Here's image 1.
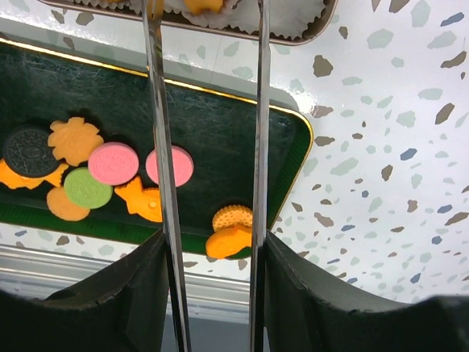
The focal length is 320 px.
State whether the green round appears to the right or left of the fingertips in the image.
left
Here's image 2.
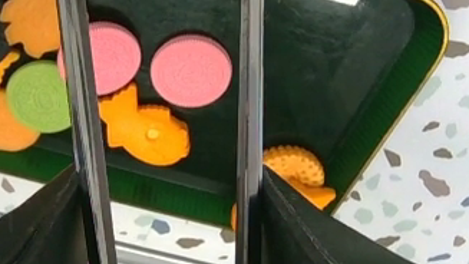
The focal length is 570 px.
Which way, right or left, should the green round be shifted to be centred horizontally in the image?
right
